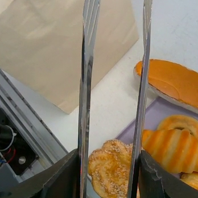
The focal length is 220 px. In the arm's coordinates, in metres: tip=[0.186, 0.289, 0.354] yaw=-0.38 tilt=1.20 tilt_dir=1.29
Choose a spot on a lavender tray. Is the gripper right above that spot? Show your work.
Lavender tray: pixel (161, 107)
Going straight down, the gripper lands at: (155, 185)
Error right in the image ~ 0.022 m
Error up in the image ~ 0.167 m
Image right, in the arm's axes = (cos(yaw), sin(yaw)) = (cos(-0.38), sin(-0.38)) = (0.929, -0.371)
Image up, in the arm's axes = (-sin(yaw), cos(yaw)) = (0.371, 0.929)
Move = error right * image right + error up * image up = 0.022 * (0.929, -0.371) + 0.167 * (0.371, 0.929) = (0.082, 0.147) m
Goal = tip + move = (0.186, 0.289) + (0.082, 0.147) = (0.268, 0.436) m
Distance to move = sqrt(0.082**2 + 0.147**2) = 0.168 m
Lined up (within 0.02 m)? 0.168 >= 0.02, so no
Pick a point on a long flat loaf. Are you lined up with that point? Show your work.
Long flat loaf: pixel (182, 86)
Going straight down, the gripper lands at: (155, 185)
Error right in the image ~ 0.066 m
Error up in the image ~ 0.187 m
Image right, in the arm's axes = (cos(yaw), sin(yaw)) = (cos(-0.38), sin(-0.38)) = (0.929, -0.371)
Image up, in the arm's axes = (-sin(yaw), cos(yaw)) = (0.371, 0.929)
Move = error right * image right + error up * image up = 0.066 * (0.929, -0.371) + 0.187 * (0.371, 0.929) = (0.131, 0.149) m
Goal = tip + move = (0.186, 0.289) + (0.131, 0.149) = (0.317, 0.438) m
Distance to move = sqrt(0.131**2 + 0.149**2) = 0.198 m
Lined up (within 0.02 m)? 0.198 >= 0.02, so no
